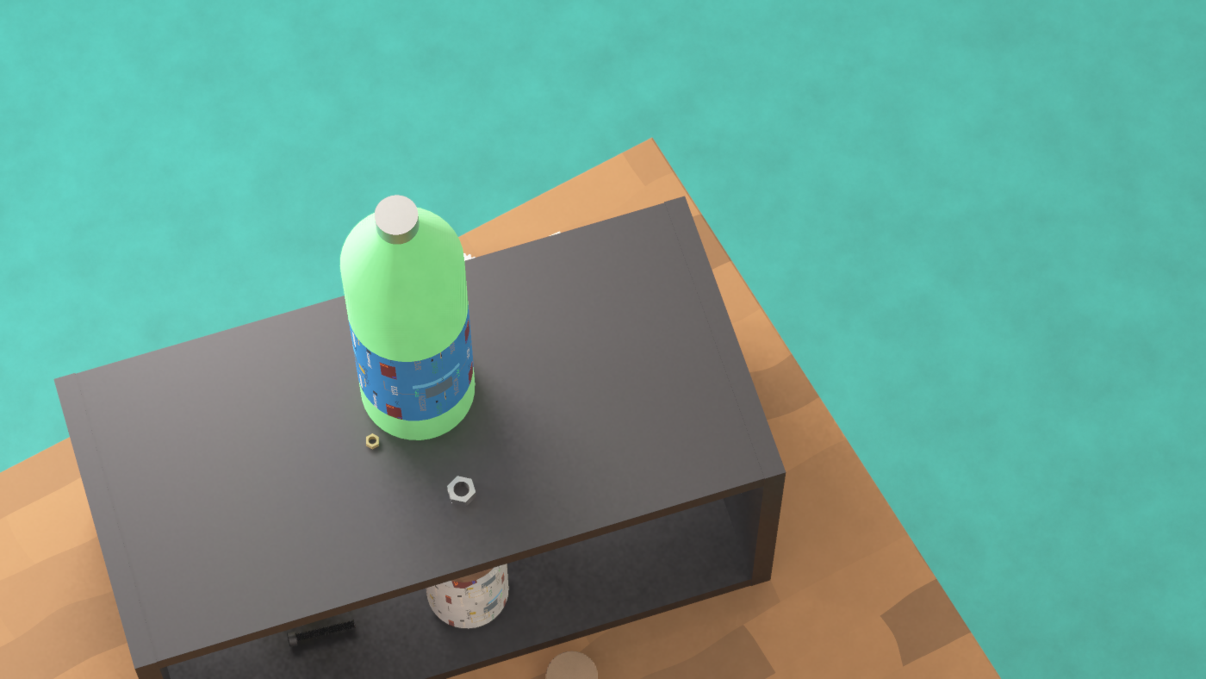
Input: how far behind the bottle at (409,320), depth-wise, is the surface at (984,78)? I need it in centimeters.
Output: 139 centimetres.
Input: How far is the nut at (462,499) from me, looking through this camera? I need it in centimeters.
Output: Approximately 260 centimetres.
Input: How much farther from the viewer is the surface at (1097,464) than the surface at (316,376)? I need it in centimeters.
Output: Looks like 98 centimetres.
Input: I'm checking: the surface at (590,611) further than 370 centimetres from the camera? Yes or no?
Output: No
Input: Estimate how far from the lens the surface at (419,676) is. I need it in centimeters.
Output: Around 280 centimetres.
Input: distance camera the surface at (353,622)
I need it in centimeters.
Output: Looks like 281 centimetres.
Input: How far into the scene is the surface at (586,414), counting from the camera? I need it in centimeters.
Output: It's about 264 centimetres away.
